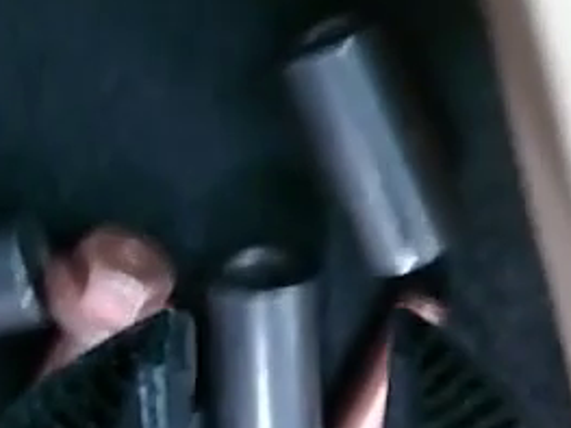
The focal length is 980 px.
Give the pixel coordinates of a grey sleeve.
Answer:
(268, 368)

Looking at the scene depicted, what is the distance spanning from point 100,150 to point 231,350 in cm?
3.6

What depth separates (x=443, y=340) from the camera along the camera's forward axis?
0.402ft

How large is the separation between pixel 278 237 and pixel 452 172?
2.9 centimetres

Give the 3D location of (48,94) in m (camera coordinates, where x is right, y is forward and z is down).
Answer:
(-0.035, 0.144, -0.018)

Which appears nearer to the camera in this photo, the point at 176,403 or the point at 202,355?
the point at 176,403

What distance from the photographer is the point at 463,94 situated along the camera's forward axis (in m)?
0.147

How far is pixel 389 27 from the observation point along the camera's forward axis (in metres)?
0.142

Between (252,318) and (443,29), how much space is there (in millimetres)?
51

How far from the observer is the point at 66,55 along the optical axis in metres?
0.142

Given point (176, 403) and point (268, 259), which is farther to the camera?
point (268, 259)

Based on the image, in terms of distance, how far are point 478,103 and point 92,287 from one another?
64mm

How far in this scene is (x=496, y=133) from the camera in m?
0.150

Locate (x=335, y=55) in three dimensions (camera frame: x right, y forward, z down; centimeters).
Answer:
(0.7, 13.0, -2.1)

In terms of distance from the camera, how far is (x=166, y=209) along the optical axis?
0.153 metres

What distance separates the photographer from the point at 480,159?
151 mm

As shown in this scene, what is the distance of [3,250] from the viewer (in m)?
0.141
